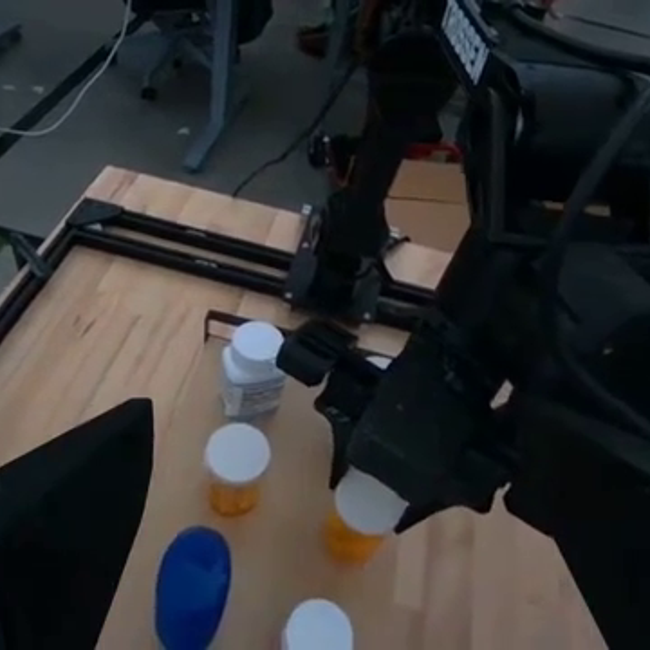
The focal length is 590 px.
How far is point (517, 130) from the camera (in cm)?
24.8
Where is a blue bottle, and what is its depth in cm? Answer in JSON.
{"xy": [194, 578], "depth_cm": 31.9}
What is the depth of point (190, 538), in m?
0.336
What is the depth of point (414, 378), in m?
0.295
